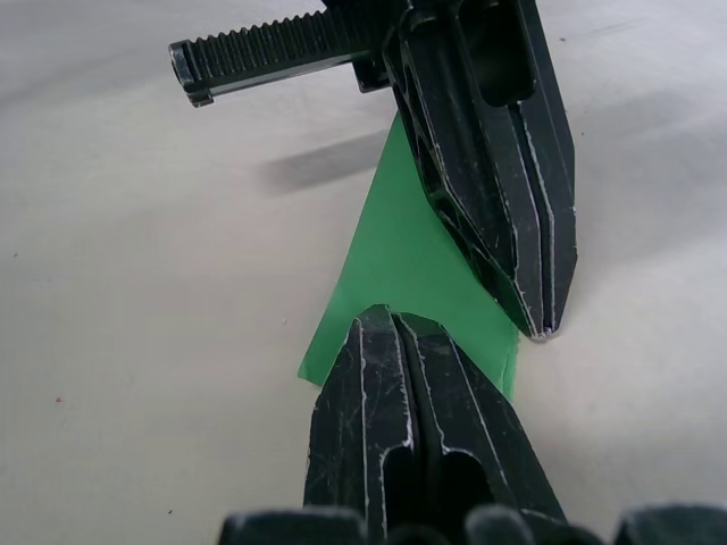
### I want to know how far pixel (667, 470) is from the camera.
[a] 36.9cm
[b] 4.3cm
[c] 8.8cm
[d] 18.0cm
c

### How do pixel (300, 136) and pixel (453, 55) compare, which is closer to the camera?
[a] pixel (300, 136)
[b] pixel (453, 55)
b

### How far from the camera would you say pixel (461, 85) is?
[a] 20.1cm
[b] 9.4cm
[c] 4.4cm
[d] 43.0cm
b

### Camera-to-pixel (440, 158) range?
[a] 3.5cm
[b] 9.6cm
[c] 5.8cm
b

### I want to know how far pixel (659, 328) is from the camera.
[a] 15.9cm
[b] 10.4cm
b

